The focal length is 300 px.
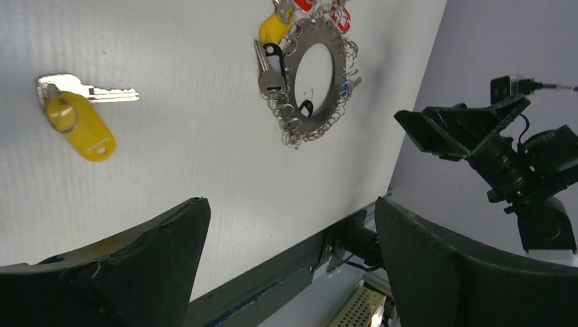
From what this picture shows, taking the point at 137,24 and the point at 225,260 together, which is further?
the point at 225,260

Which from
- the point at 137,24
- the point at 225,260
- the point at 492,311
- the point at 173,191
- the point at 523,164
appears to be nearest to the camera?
the point at 492,311

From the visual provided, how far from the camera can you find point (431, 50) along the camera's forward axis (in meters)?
0.769

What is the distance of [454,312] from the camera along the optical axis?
2.96 inches

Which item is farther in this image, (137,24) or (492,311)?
(137,24)

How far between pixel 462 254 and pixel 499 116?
40.2cm

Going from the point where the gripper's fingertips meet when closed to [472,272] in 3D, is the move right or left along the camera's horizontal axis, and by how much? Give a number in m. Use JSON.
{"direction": "right", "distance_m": 0.043}

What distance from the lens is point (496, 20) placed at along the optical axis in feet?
2.253

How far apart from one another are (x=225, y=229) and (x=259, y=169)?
80mm

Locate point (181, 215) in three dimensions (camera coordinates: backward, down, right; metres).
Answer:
(-0.116, 0.021, -0.043)

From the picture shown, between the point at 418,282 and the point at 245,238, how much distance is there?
300mm

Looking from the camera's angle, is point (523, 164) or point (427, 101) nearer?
point (523, 164)

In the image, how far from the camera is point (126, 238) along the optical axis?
91 mm

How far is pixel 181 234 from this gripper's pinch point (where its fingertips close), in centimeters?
5.4

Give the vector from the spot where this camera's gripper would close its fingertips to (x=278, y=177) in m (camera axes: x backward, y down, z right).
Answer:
(-0.250, 0.001, -0.017)

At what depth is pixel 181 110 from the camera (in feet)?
0.826

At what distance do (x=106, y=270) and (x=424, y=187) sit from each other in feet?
2.818

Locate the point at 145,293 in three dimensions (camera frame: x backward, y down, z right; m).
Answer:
(-0.088, 0.039, -0.044)

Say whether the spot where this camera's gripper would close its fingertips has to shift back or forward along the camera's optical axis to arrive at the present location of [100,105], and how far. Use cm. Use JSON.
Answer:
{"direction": "forward", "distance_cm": 5.1}

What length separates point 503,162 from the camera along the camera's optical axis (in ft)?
1.352

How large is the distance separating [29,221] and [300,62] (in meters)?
0.285

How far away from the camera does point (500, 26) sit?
684 millimetres

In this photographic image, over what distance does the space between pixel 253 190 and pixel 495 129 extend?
1.075 ft

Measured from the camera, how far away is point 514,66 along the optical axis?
680 millimetres

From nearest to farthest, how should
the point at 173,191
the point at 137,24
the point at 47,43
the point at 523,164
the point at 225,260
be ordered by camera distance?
1. the point at 47,43
2. the point at 137,24
3. the point at 173,191
4. the point at 225,260
5. the point at 523,164

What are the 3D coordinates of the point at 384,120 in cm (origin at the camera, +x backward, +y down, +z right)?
(-64.5, -9.1, 19.8)

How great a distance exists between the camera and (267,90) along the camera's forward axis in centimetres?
32.0
